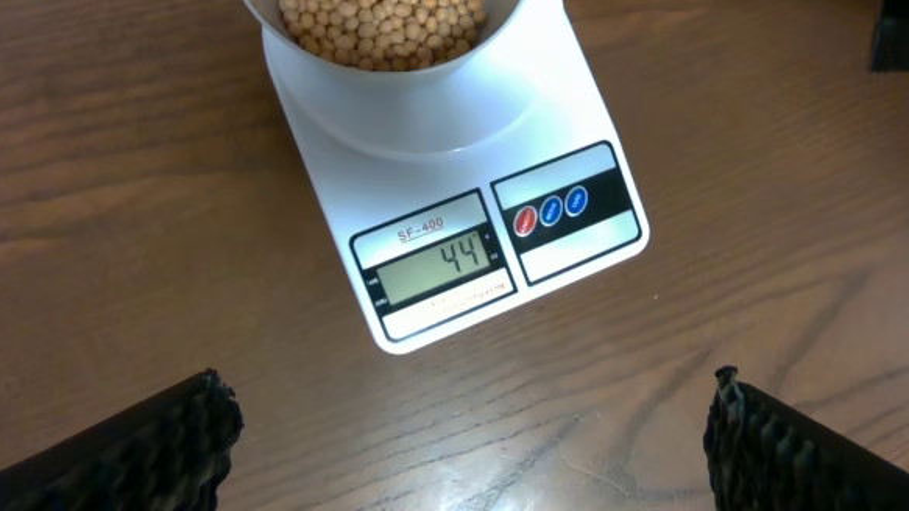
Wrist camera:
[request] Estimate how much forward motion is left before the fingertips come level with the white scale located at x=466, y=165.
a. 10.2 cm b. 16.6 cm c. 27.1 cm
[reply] b. 16.6 cm
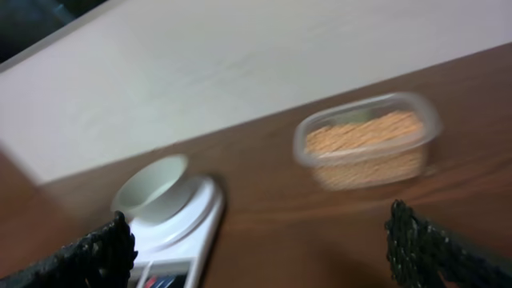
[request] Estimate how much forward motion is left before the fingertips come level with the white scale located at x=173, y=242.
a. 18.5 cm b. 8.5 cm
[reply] a. 18.5 cm
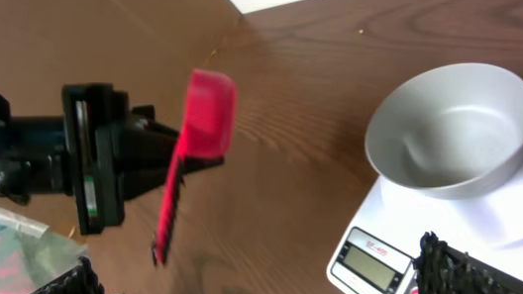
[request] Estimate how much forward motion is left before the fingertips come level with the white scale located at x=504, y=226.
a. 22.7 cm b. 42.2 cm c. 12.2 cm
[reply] c. 12.2 cm
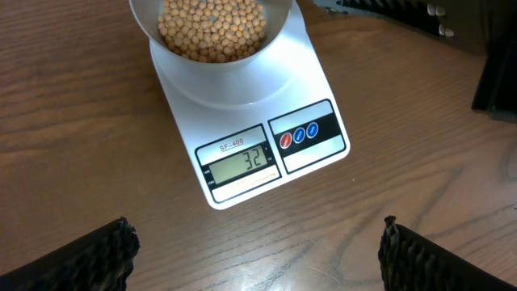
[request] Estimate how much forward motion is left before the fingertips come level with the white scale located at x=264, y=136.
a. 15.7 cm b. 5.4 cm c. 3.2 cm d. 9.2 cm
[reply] a. 15.7 cm
